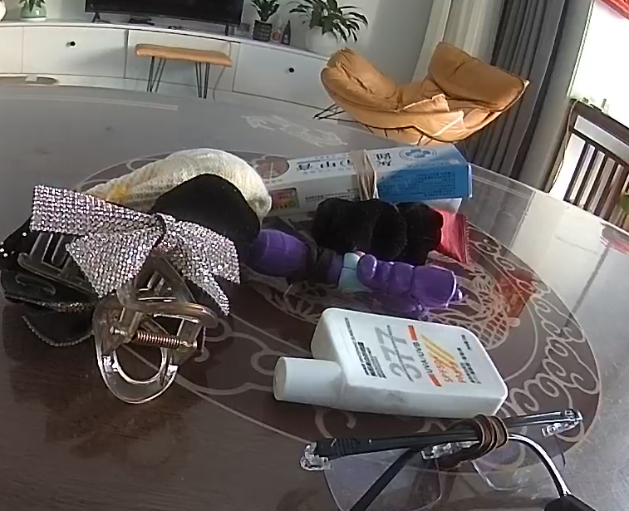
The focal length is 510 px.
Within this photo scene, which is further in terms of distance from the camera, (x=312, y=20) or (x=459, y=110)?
(x=312, y=20)

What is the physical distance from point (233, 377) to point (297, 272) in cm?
8.5

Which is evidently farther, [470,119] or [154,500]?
[470,119]

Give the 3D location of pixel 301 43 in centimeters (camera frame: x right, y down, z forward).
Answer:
(-0.5, -125.9, 287.0)

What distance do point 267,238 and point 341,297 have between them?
46 millimetres

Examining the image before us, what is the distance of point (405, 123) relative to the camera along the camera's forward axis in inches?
73.58

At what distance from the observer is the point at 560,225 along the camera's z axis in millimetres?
546

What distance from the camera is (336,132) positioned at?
22.10 inches

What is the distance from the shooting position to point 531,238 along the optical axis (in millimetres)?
451

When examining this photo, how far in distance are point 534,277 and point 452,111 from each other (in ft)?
5.605

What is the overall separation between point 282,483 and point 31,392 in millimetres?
87

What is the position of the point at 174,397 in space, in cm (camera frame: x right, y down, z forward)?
(-4.6, 4.7, 16.0)

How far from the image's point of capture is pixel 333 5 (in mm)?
2751

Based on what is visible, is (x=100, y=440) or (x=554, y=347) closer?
(x=100, y=440)

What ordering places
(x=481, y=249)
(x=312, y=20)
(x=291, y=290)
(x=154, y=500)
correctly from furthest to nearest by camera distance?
1. (x=312, y=20)
2. (x=481, y=249)
3. (x=291, y=290)
4. (x=154, y=500)

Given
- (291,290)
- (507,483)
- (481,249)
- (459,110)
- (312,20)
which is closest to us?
(507,483)

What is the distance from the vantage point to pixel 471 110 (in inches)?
83.19

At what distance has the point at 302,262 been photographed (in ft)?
0.829

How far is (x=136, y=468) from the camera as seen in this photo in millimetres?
131

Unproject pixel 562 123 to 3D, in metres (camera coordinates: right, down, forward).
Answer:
(1.335, -0.740, 2.412)

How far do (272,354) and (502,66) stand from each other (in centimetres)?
300.5

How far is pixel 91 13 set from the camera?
8.556ft

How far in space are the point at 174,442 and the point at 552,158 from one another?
110.21 inches
